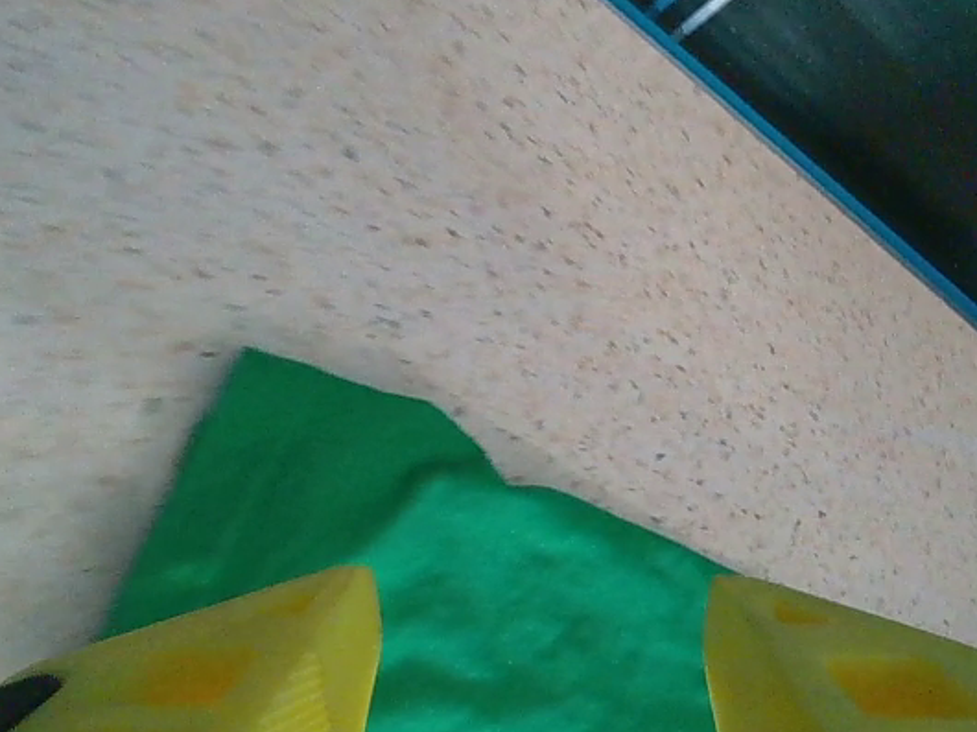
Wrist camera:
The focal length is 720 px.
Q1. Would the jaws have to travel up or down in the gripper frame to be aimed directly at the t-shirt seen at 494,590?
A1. down

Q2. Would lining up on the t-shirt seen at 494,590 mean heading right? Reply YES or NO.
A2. NO

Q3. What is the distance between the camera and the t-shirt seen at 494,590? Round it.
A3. 23cm

